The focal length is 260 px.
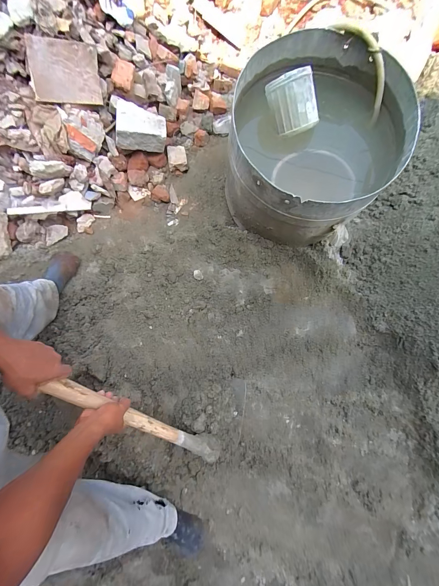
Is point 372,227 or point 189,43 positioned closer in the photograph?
point 372,227

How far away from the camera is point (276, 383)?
973mm

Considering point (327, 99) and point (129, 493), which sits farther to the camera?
point (327, 99)

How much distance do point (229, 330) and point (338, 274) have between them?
49.2 cm

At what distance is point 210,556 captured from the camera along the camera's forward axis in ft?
2.64

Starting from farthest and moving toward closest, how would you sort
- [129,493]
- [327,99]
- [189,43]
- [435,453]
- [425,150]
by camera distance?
[189,43]
[425,150]
[327,99]
[435,453]
[129,493]

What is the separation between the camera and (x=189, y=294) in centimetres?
105.7

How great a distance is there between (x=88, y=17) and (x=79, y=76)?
0.25 metres

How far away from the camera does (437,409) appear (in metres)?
0.85

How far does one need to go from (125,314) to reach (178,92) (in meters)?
1.07

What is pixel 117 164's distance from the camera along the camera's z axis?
1.14 metres

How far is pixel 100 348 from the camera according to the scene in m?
0.81

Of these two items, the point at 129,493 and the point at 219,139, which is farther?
the point at 219,139

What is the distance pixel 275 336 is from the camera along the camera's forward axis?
3.313ft

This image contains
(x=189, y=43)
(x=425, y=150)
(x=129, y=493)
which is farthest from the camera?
(x=189, y=43)

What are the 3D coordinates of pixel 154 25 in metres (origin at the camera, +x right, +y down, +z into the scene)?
(-0.294, -1.200, 1.169)

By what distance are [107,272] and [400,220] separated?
1.21m

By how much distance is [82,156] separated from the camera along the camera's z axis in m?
1.05

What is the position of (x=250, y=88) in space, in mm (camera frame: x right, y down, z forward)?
(110, -719, 916)

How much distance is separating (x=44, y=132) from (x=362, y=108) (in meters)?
1.19

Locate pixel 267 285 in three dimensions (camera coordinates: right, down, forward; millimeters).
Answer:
(201, -30, 1093)

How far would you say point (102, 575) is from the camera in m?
0.81

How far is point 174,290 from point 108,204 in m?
0.49
